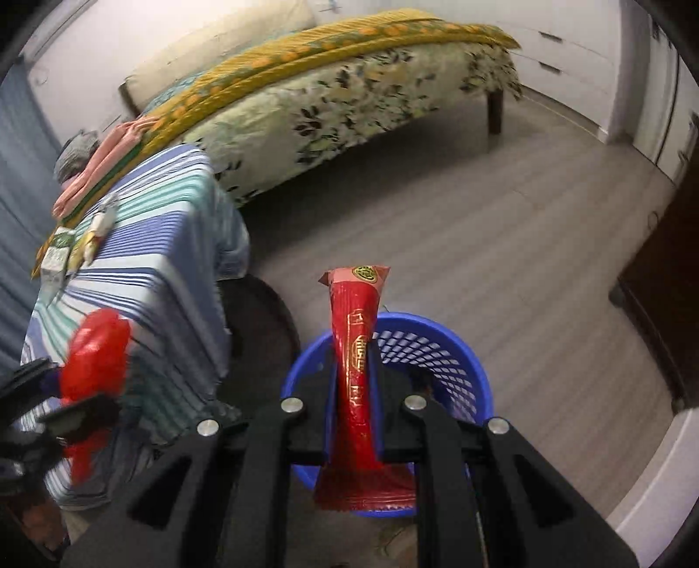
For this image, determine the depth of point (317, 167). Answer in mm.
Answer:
Around 967mm
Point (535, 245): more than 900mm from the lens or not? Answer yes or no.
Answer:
No
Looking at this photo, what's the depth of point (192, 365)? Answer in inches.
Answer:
Around 9.9in
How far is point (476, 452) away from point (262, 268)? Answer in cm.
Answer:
Around 78.3cm
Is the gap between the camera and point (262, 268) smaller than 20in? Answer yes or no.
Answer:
No
